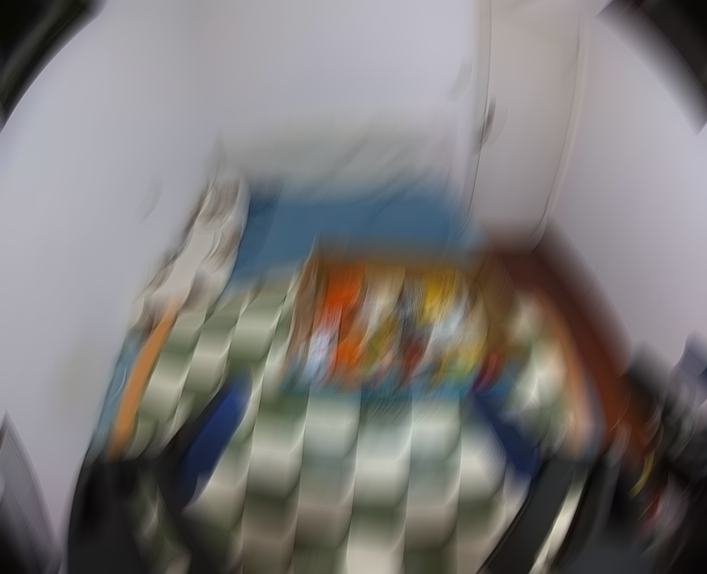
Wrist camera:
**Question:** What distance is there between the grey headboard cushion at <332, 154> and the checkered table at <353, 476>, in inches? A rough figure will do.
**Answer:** ~66 in

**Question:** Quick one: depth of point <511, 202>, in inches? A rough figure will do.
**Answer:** ~71 in

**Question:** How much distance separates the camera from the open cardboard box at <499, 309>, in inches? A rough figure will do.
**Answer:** ~17 in

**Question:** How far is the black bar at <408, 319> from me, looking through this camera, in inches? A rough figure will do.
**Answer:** ~19 in

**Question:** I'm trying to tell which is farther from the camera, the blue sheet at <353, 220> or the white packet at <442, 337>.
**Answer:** the blue sheet

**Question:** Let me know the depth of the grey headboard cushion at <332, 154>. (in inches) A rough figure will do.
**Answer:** ~60 in

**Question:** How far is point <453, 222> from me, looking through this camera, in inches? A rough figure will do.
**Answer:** ~53 in

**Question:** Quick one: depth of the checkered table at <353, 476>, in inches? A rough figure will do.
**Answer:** ~13 in

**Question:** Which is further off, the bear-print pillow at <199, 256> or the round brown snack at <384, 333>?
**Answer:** the bear-print pillow

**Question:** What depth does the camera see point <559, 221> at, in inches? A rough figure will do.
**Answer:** ~68 in

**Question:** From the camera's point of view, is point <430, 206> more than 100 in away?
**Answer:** no

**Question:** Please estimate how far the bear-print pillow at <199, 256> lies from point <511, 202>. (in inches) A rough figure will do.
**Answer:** ~85 in

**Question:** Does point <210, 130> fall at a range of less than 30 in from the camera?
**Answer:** no

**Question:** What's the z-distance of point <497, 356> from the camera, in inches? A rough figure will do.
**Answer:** ~16 in

